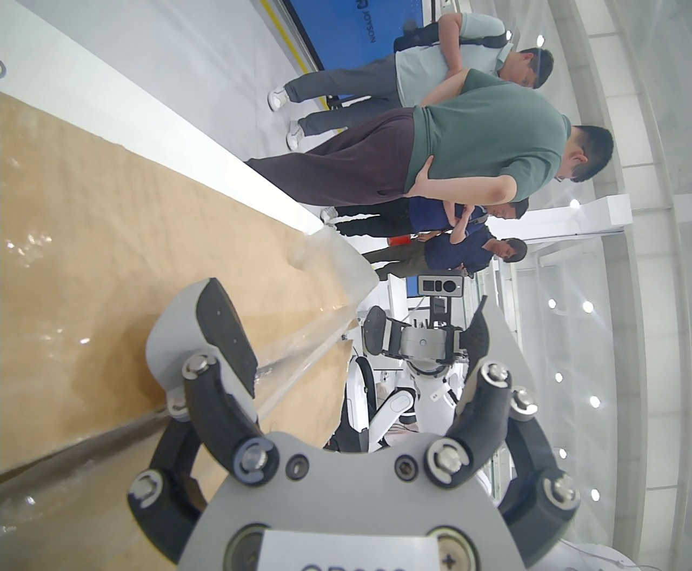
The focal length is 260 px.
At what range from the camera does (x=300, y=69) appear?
82.53 inches

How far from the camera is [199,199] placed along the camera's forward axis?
15.0 cm

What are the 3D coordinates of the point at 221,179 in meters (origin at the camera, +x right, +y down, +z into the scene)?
(-0.197, -0.161, 0.383)

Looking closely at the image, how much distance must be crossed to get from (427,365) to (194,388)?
343 millimetres

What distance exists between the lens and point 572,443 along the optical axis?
448.7cm

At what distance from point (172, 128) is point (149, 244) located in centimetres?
29.5

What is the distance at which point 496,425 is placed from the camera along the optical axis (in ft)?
0.220

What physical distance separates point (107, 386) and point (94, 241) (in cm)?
5.5

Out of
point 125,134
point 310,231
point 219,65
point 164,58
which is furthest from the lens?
point 219,65

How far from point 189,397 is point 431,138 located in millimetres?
1107

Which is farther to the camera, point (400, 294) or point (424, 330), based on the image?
point (400, 294)

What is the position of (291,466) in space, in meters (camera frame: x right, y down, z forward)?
(-0.014, 0.043, 0.060)

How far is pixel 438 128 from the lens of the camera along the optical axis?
3.100 feet

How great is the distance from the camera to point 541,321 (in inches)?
198.49

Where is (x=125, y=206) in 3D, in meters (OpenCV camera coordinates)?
(-0.099, -0.035, 0.108)

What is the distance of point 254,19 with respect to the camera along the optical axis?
1.494 metres

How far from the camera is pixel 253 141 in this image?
1.453m

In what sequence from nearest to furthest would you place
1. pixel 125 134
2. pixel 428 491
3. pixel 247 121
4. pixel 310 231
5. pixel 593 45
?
1. pixel 428 491
2. pixel 125 134
3. pixel 310 231
4. pixel 247 121
5. pixel 593 45

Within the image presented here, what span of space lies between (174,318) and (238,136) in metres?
1.585

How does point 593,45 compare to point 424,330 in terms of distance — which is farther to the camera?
point 593,45

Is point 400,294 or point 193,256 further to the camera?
point 400,294

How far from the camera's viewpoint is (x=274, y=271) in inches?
8.34

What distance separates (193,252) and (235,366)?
0.081 meters
